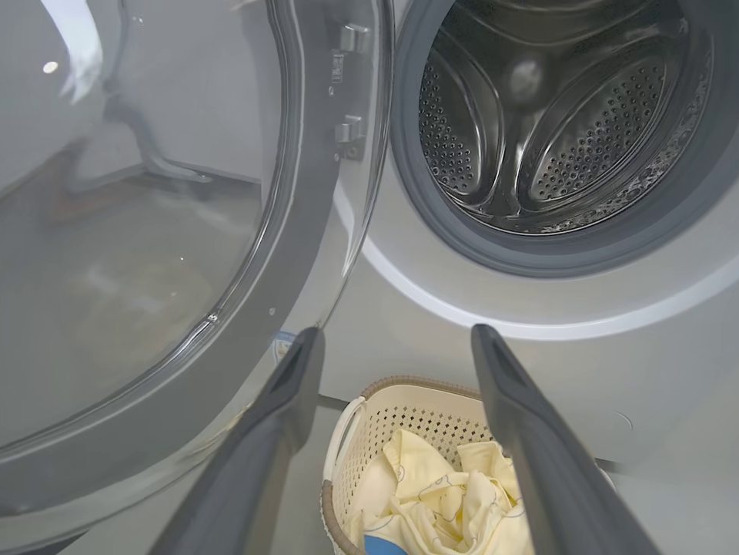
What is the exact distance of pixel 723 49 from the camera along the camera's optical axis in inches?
10.12

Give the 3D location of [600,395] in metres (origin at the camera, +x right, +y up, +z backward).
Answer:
(0.280, -0.143, -0.447)

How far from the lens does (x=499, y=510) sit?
0.36 m

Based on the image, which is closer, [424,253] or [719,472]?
[424,253]

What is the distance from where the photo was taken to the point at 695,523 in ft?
1.56

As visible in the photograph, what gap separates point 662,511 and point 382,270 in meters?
0.51

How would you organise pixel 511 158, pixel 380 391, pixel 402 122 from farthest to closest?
pixel 511 158 → pixel 380 391 → pixel 402 122

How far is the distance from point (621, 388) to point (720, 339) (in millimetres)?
115

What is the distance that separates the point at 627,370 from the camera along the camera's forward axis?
416mm

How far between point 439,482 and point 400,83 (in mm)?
415

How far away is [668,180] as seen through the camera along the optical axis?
0.33m

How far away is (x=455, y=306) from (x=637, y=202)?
21.0 centimetres

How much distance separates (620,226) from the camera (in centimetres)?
35.7

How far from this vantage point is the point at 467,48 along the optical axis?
54.8 centimetres

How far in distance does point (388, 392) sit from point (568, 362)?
0.21 m

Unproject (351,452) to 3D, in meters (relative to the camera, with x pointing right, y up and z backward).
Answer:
(-0.019, -0.192, -0.422)

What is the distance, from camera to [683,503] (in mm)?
497

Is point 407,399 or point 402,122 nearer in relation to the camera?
point 402,122

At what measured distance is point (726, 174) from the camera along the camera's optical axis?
293 millimetres

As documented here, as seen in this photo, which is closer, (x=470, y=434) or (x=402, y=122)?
(x=402, y=122)

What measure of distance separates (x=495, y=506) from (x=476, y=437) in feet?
0.40

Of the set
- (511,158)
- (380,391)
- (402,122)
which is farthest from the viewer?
(511,158)

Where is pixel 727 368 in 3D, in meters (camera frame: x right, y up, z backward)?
(0.393, -0.100, -0.387)
